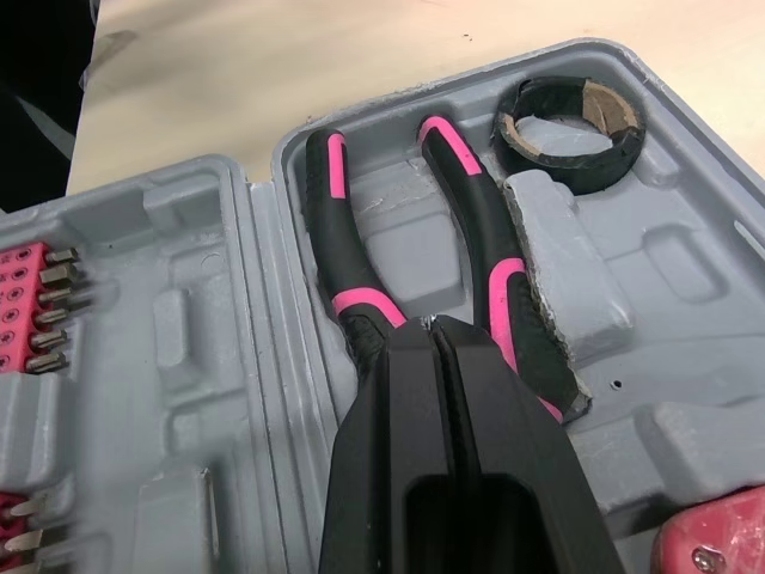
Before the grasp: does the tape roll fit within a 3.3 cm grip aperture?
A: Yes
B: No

B

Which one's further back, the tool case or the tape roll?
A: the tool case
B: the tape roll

B

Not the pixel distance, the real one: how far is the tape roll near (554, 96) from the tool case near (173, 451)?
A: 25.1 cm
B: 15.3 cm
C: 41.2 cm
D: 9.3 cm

B

